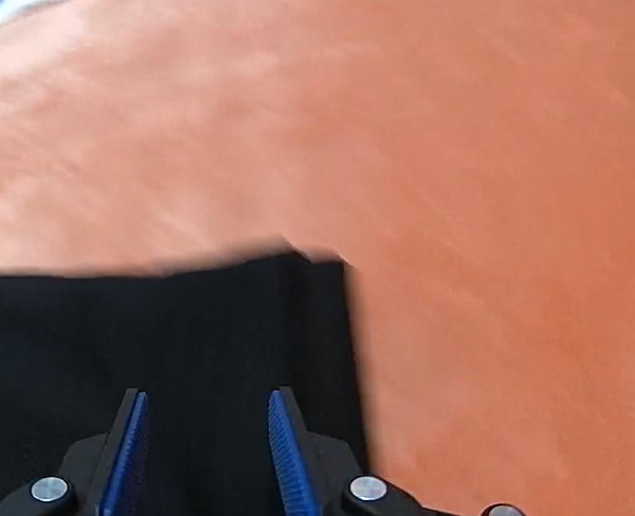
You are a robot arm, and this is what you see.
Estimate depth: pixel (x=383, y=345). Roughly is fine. ~25 centimeters
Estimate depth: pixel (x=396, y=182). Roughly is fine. ~33 centimeters
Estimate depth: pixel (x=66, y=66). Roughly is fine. ~56 centimeters
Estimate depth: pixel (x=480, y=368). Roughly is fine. ~24 centimeters
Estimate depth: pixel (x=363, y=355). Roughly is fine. ~25 centimeters
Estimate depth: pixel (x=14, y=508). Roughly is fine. ~6 centimeters
